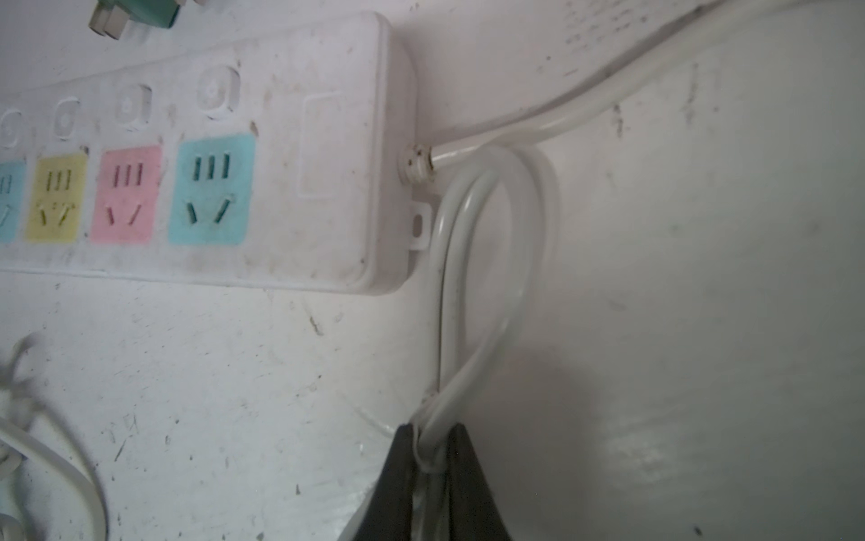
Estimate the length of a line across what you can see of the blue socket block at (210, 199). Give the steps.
Actual span ≈ 3.3 cm
Endpoints: (206, 244), (218, 138)
Span in the image = √((218 − 206)² + (244 − 138)²) = 107 px
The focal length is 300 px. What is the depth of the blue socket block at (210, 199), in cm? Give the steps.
Depth = focal length × actual span / span in the image = 300 × 3.3 / 107 = 9.3 cm
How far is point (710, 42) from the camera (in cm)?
8.9
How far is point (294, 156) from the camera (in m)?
0.091
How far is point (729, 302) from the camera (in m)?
0.083
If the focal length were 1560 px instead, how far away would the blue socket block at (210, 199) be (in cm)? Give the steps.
Depth = focal length × actual span / span in the image = 1560 × 3.3 / 107 = 48.1 cm
